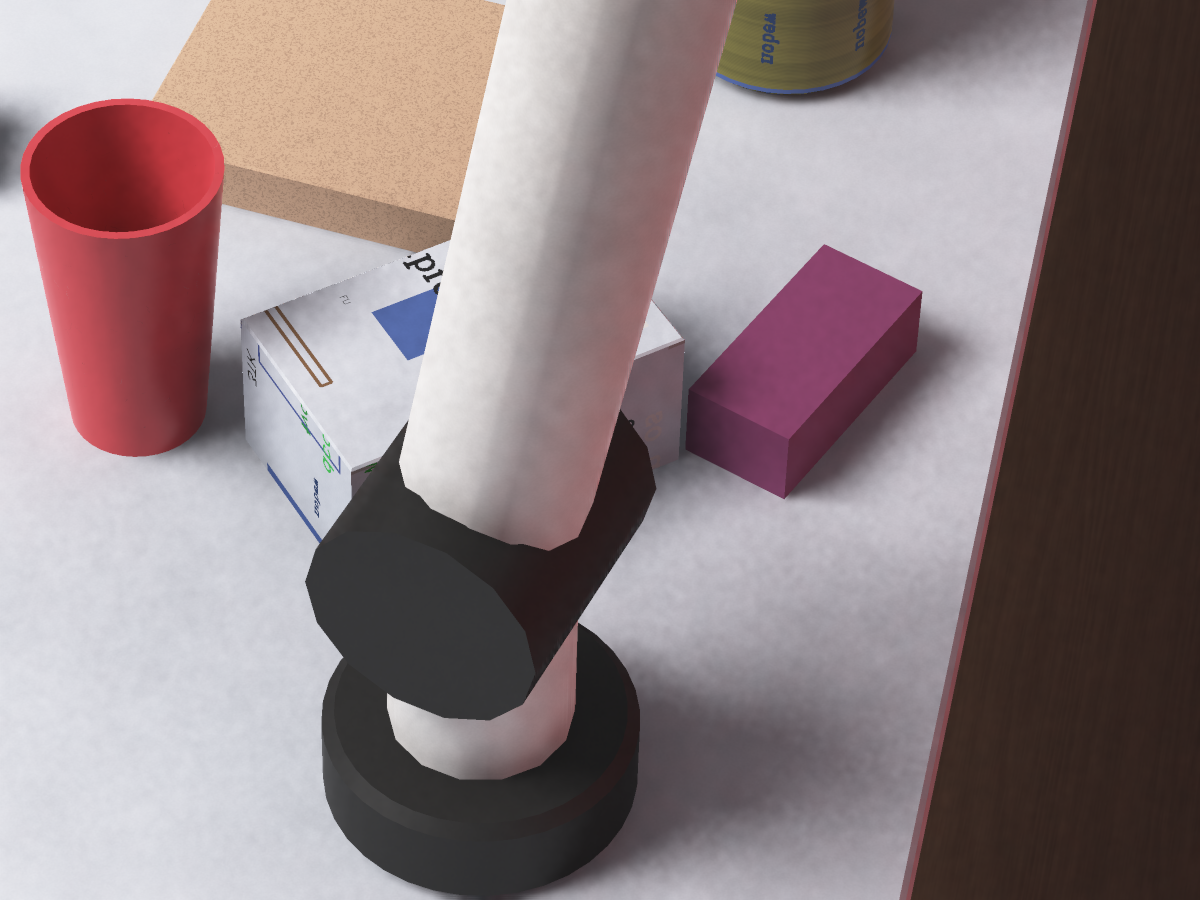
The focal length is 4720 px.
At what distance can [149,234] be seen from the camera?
4.945 feet

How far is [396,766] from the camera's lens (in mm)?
1460

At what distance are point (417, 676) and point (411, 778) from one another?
2.31 inches

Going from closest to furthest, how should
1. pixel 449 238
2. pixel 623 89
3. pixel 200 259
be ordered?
pixel 623 89 < pixel 200 259 < pixel 449 238

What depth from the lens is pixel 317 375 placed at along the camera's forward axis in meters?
1.54

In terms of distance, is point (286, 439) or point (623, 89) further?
point (286, 439)

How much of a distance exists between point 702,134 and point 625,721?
0.31 m

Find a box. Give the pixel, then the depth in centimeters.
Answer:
(342, 108), 168.3 centimeters

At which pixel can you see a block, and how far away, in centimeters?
(803, 371), 158.8 centimeters

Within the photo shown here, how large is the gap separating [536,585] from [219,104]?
365 mm

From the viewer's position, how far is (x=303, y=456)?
5.086ft

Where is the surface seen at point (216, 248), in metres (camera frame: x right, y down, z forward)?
(-0.126, -0.066, 1.546)

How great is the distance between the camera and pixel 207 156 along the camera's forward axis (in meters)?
1.54

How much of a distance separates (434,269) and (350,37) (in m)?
0.16

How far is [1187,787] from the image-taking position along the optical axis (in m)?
2.42

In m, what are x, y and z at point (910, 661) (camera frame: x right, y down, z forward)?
(0.101, 0.069, 1.540)

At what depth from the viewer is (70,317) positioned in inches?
60.86

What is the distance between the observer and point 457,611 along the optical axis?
1379 mm

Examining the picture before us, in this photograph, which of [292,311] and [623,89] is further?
[292,311]
